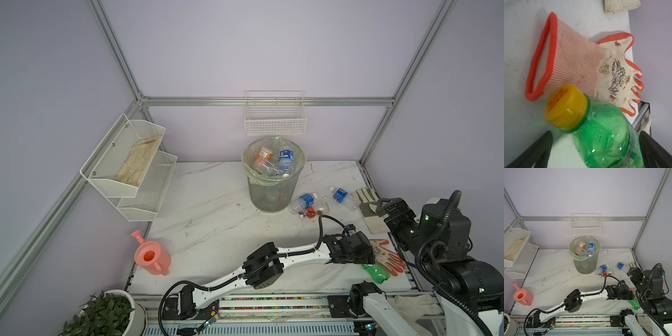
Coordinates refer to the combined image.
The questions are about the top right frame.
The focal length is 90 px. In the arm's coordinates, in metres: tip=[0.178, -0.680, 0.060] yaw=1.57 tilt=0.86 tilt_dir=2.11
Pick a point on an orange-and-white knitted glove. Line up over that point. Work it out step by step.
Orange-and-white knitted glove: at (581, 62)
Going straight down, the gripper lands at: (575, 124)
Error right in the image ~ -0.005 m (measured parallel to the ground, though from here the point appears right of the landing spot)
Error up in the image ~ 0.070 m
Image right, in the arm's axes = (cos(yaw), sin(yaw)) = (cos(1.57), sin(1.57)) = (0.001, 1.000)
Image up, in the arm's axes = (-sin(yaw), cos(yaw)) = (-1.000, 0.001)
Move = error right * image right + error up * image up = -0.005 * (0.001, 1.000) + 0.070 * (-1.000, 0.001) = (-0.070, -0.005) m
Target = tip + move = (0.178, -0.680) + (-0.070, -0.005) = (0.108, -0.685) m
Length of the move = sqrt((-0.070)**2 + (-0.005)**2) = 0.070 m
Lined up before moving (within 0.02 m)? 0.070 >= 0.02, so no
